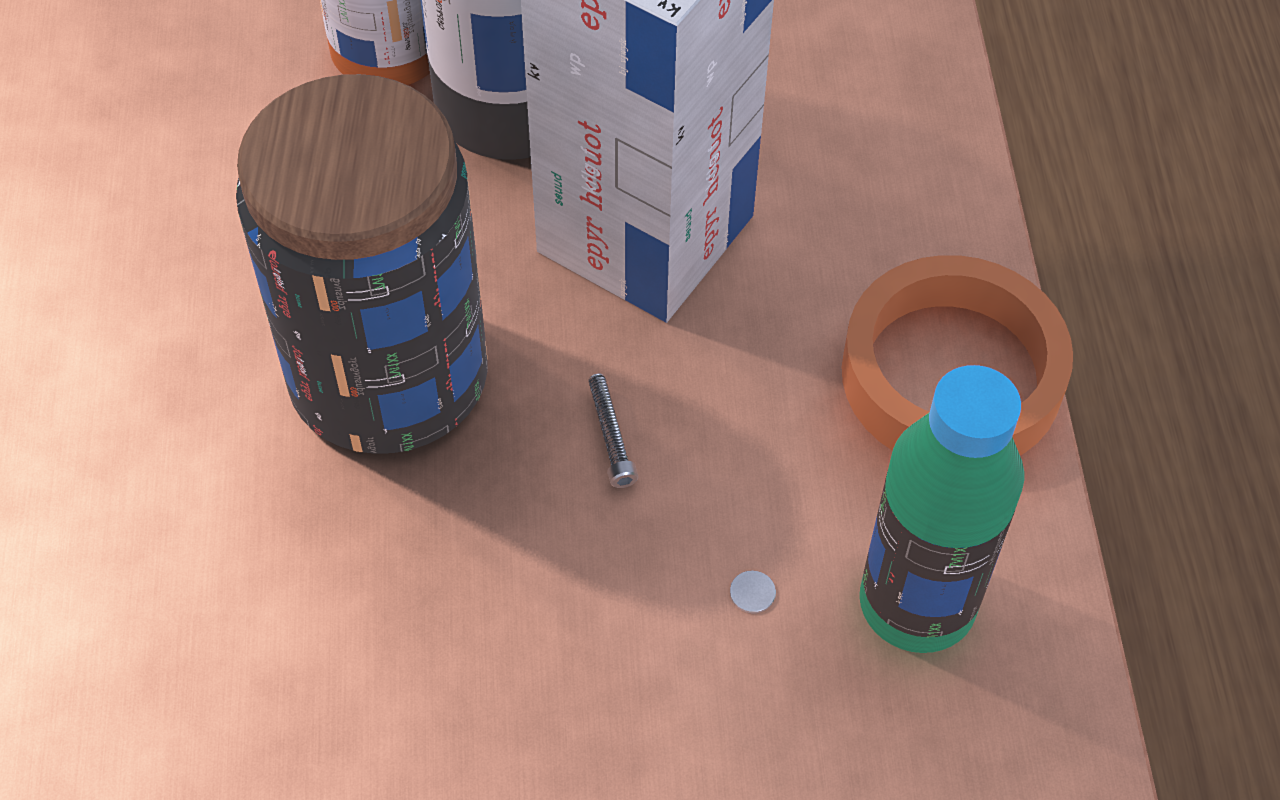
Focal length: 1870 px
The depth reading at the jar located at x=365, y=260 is 69.5 centimeters.
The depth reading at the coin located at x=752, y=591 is 77.3 centimeters.
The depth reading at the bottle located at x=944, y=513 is 66.9 centimeters.
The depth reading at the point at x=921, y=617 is 73.4 centimeters.
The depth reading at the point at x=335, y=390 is 76.4 centimeters.
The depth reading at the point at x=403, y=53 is 90.5 centimeters.
